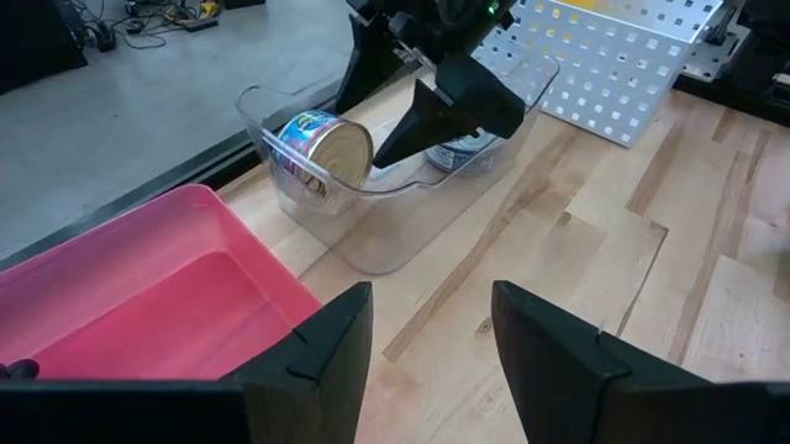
Question: in this photo, which way does the tin can seen at (330, 139) have to slide to end up at the pink tray seen at (161, 297): right or left?
Answer: Left

Question: What lateral direction should the gripper take to retreat from the tuna can seen at (448, 154)?
Answer: Left

Question: The tin can seen at (330, 139) stays put while the tuna can seen at (448, 154) is moved to it. Is that move closer to the camera or farther from the camera?
Answer: Closer

